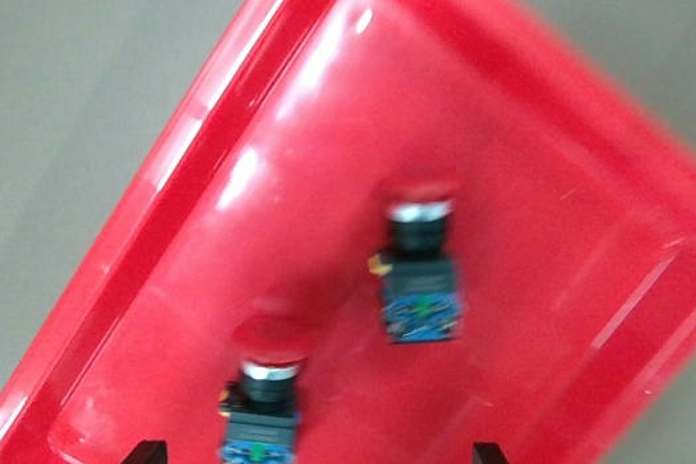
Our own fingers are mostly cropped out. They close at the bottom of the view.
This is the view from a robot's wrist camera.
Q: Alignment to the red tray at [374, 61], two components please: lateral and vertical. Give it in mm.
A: 19 right and 146 up
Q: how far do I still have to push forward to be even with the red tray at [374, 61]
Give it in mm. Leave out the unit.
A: 83
